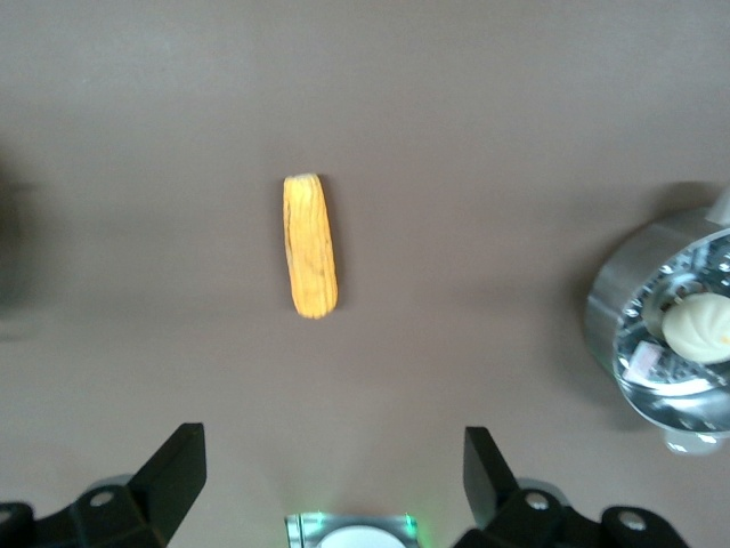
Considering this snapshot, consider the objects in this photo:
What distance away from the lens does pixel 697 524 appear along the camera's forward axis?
622 millimetres

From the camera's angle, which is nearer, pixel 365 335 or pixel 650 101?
pixel 650 101

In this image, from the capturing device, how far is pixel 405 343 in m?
0.543

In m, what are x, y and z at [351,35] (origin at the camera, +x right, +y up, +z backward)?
(-0.016, 0.234, -0.429)

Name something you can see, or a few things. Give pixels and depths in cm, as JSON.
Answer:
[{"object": "corn", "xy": [308, 246], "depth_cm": 45.7}]

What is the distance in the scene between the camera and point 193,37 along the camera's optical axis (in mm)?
436

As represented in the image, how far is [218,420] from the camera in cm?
59.9

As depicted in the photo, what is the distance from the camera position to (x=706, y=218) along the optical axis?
16.80 inches

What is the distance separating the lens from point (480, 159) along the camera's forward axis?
46.2cm

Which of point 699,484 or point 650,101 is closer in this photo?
point 650,101

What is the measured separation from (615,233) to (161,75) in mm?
511

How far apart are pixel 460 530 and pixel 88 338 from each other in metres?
0.585

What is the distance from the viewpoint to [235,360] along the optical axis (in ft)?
1.851

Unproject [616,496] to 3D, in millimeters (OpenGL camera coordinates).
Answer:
(348, -308, -612)

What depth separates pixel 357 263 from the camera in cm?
51.0

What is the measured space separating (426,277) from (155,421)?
42.3 centimetres

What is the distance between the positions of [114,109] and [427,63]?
33.0cm

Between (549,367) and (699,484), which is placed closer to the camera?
(549,367)
